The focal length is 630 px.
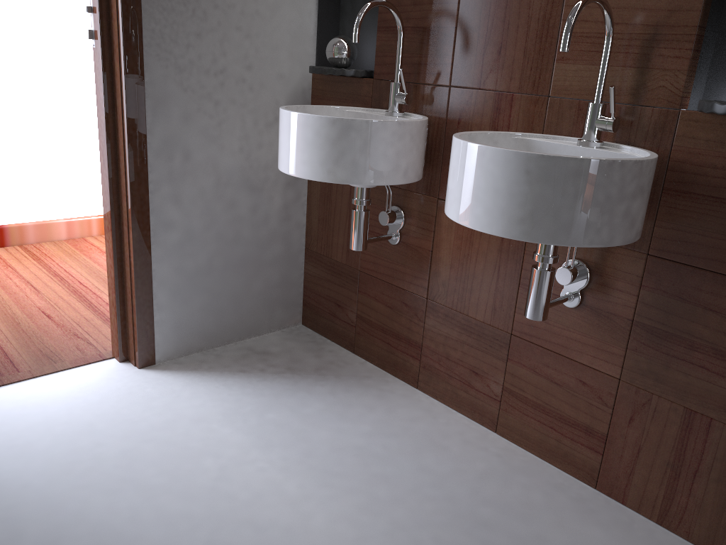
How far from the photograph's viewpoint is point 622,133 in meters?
1.42

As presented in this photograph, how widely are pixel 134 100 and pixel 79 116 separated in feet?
5.40

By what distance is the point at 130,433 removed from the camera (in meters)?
1.72

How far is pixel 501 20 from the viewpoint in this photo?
1.60 meters

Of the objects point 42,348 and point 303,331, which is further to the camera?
point 303,331

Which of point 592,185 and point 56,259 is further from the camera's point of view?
point 56,259

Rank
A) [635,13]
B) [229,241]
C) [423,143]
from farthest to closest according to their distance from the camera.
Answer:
1. [229,241]
2. [423,143]
3. [635,13]

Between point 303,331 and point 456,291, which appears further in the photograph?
point 303,331

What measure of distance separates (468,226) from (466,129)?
0.57 m

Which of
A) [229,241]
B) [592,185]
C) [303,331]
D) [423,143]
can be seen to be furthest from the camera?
[303,331]

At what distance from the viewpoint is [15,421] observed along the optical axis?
1730mm

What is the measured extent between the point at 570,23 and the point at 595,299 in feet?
2.13

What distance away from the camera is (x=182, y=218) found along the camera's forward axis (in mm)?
2014

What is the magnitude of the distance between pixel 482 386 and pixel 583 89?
867 millimetres

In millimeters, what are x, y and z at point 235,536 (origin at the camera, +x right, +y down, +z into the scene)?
(-281, 578, 1379)

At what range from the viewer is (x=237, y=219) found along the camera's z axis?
84.8 inches

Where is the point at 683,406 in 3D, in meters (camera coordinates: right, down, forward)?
(0.72, 0.30, 1.42)

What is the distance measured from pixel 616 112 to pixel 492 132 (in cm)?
28

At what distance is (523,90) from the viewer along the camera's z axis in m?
1.59

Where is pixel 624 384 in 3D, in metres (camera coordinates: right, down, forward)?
(0.63, 0.27, 1.51)

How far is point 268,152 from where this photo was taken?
2160 mm

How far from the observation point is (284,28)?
2067mm

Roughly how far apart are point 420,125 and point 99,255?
6.82ft
